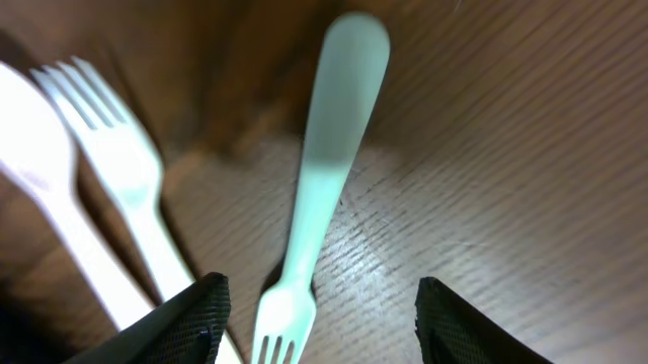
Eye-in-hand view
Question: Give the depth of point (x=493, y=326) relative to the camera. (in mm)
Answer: 67 mm

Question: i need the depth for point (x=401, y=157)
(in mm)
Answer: 126 mm

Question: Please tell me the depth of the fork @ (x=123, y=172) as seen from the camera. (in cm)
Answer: 13.3 cm

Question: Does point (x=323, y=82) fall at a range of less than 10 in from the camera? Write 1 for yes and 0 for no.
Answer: 1

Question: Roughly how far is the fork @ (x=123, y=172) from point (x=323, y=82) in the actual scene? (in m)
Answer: 0.089 m

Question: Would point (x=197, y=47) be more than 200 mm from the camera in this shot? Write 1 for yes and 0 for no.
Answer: 0

